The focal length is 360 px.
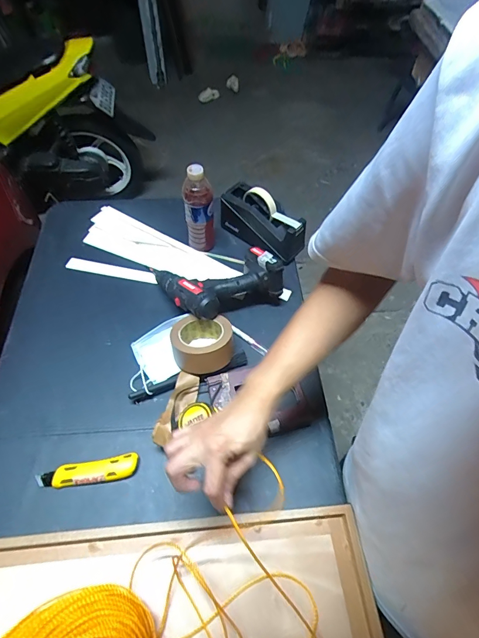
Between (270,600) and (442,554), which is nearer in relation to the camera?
(442,554)

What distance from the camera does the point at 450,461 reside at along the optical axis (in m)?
0.285

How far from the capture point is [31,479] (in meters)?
0.576

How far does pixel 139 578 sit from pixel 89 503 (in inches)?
5.02

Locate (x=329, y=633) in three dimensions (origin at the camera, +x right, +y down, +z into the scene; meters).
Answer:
(0.114, 0.400, 0.465)

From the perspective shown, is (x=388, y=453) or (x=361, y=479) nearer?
(x=388, y=453)

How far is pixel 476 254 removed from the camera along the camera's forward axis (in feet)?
0.754

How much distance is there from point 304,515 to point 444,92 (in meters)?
0.522

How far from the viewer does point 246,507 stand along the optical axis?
581 millimetres

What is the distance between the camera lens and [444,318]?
0.860 feet

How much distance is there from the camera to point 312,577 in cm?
50.2

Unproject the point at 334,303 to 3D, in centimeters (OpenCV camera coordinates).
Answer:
(11.4, -1.9, 43.9)

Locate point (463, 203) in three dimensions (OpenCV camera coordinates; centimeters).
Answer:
(15.2, -7.8, 24.8)

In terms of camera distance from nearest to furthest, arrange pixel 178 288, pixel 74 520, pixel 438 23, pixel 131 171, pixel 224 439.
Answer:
pixel 224 439
pixel 74 520
pixel 178 288
pixel 438 23
pixel 131 171

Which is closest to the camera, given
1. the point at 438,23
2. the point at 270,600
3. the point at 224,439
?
the point at 224,439

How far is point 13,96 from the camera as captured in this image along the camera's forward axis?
4.845ft

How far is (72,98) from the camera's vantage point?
1.561 metres

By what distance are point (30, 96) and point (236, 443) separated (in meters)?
1.714

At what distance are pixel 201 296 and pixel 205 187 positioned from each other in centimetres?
23.1

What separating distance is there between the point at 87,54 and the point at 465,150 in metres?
1.779

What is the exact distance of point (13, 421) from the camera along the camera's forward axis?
64.0cm

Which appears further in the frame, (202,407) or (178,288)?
(178,288)

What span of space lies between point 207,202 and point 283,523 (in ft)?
1.956
